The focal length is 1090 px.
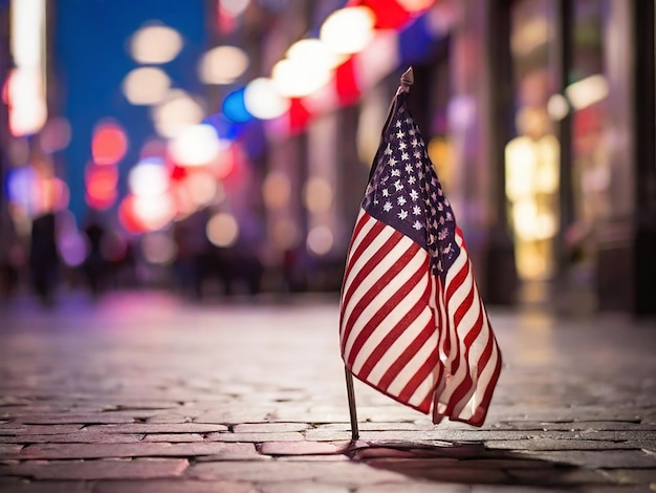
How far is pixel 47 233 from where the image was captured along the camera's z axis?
64.5 ft

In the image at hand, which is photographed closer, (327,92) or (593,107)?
(593,107)

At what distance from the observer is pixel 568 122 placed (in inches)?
579

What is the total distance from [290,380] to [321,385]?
15.5 inches

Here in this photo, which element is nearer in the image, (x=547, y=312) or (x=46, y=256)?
(x=547, y=312)

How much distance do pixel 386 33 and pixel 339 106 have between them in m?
4.54

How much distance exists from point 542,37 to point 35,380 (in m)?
10.9

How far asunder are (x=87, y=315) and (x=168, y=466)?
535 inches

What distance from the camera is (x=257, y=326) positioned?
13328mm

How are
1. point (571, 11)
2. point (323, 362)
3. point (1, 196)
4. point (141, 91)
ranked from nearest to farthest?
point (323, 362), point (571, 11), point (1, 196), point (141, 91)

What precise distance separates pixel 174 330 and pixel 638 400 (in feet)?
25.1

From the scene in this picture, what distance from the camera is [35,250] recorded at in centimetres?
1952

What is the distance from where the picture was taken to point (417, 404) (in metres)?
3.96

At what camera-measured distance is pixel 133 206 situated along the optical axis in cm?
7319

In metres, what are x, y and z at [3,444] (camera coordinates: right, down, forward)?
(-1.23, 0.75, 4.12)

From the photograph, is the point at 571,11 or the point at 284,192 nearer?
the point at 571,11

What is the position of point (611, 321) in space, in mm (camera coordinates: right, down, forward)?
(3293, 870, 12609)

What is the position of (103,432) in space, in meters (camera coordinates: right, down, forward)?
(-0.92, 0.76, 4.43)

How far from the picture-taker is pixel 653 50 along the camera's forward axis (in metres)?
12.4

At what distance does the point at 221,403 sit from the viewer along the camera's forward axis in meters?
5.52

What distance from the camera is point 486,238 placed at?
638 inches

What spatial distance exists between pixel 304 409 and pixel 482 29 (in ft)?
40.3

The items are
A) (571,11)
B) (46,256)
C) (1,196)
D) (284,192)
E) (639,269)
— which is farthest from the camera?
(284,192)
